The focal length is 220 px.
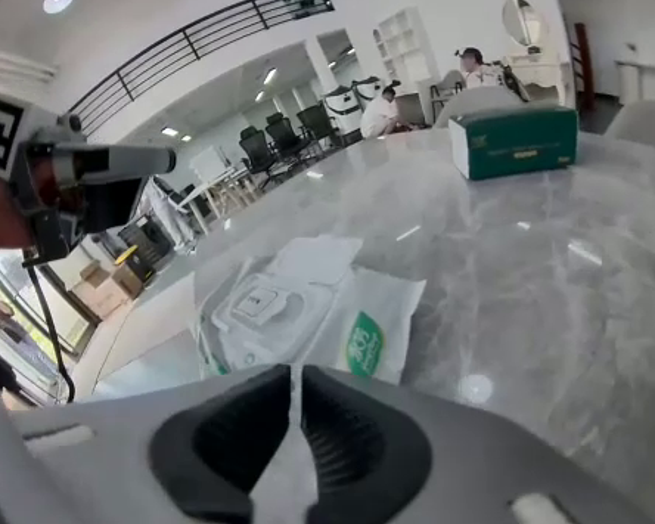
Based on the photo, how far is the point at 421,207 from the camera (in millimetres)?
274

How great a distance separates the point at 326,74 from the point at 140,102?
151.98 inches

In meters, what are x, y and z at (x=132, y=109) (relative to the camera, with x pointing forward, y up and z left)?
(2.727, 2.939, 3.638)

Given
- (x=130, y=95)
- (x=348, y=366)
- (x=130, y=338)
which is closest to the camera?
(x=348, y=366)

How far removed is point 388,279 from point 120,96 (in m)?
5.575

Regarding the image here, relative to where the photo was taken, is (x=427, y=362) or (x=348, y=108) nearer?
(x=427, y=362)

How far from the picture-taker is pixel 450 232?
0.727 feet

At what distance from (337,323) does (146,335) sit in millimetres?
2270

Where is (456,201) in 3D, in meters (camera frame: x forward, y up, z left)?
(0.257, 0.073, -0.162)

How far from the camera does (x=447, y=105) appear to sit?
24.60 inches

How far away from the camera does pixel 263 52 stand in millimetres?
3238

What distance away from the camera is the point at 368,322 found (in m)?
0.136

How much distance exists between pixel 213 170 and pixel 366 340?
2.223m

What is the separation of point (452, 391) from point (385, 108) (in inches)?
155.67

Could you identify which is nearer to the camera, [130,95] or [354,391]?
[354,391]

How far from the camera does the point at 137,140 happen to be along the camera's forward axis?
335.3 centimetres

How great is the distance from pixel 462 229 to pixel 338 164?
1.415 feet

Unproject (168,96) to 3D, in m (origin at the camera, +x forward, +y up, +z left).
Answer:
(2.934, 3.162, 2.905)

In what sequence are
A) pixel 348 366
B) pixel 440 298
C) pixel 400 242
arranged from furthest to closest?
1. pixel 400 242
2. pixel 440 298
3. pixel 348 366

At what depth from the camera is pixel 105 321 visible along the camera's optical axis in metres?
2.284

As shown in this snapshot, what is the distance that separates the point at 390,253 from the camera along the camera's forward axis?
232 millimetres

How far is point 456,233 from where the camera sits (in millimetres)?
217
